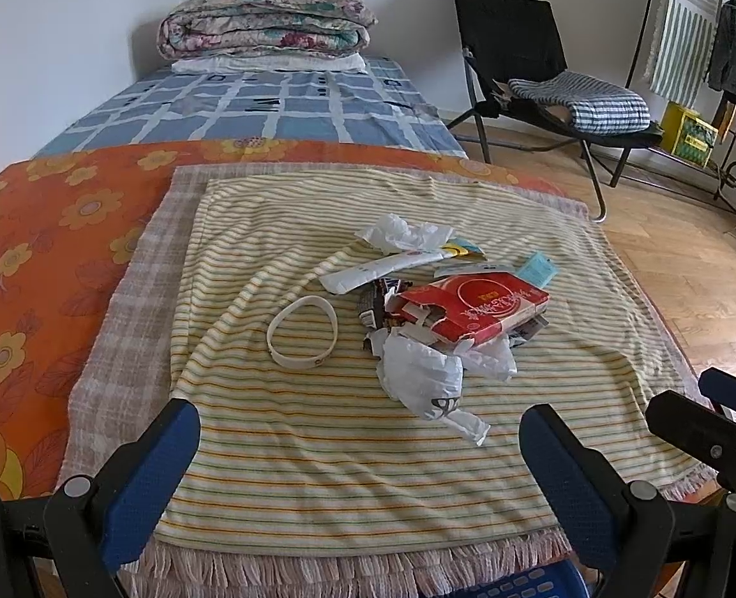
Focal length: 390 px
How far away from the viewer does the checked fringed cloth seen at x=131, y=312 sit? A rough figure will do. Approx. 32 cm.
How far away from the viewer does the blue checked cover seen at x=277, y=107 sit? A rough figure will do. Approx. 83 cm.
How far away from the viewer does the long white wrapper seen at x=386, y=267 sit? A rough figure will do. Approx. 37 cm.
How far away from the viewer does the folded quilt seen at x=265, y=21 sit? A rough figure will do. Approx. 102 cm.
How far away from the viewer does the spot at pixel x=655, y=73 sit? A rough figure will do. Approx. 124 cm.
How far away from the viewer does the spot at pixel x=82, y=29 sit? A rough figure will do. Approx. 66 cm.
